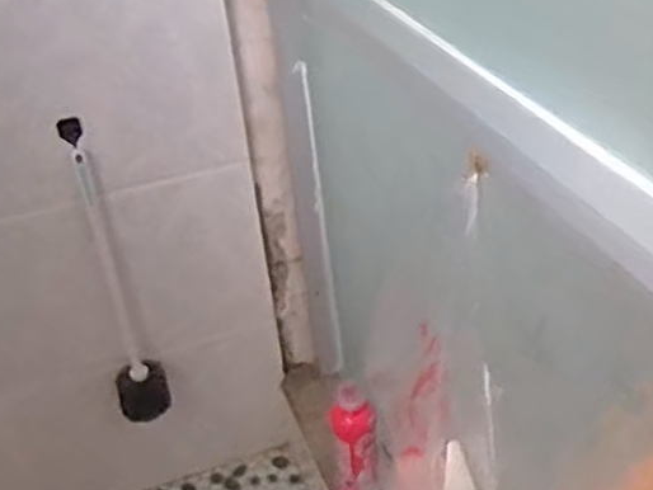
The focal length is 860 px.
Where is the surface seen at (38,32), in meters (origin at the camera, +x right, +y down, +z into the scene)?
(-0.371, -0.275, 1.096)

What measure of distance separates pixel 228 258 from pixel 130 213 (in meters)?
0.190

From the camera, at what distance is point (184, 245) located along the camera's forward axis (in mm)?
1336

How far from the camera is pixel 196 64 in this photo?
46.57 inches

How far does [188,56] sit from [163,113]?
88mm

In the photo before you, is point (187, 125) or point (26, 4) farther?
point (187, 125)

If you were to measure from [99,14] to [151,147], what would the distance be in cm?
19.9

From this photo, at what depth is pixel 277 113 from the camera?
1.270 m

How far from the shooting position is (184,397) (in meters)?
1.510

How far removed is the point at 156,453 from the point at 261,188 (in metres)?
0.539

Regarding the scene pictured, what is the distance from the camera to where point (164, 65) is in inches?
46.26

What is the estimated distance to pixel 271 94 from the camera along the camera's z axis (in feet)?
4.092

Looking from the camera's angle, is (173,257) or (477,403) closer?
(477,403)

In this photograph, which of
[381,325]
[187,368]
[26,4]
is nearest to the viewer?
[381,325]

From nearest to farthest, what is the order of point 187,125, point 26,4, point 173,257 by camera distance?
point 26,4, point 187,125, point 173,257

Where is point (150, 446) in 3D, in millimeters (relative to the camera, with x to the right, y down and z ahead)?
(-308, 351, 1527)

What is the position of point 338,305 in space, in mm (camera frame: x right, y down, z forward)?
(21, 102, 1473)

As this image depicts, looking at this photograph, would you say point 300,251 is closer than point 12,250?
No

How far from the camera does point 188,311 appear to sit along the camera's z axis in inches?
55.59

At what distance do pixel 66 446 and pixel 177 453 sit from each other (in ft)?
0.631

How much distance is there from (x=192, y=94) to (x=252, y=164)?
0.157 meters

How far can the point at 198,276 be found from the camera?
4.528 feet

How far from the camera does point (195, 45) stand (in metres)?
1.172
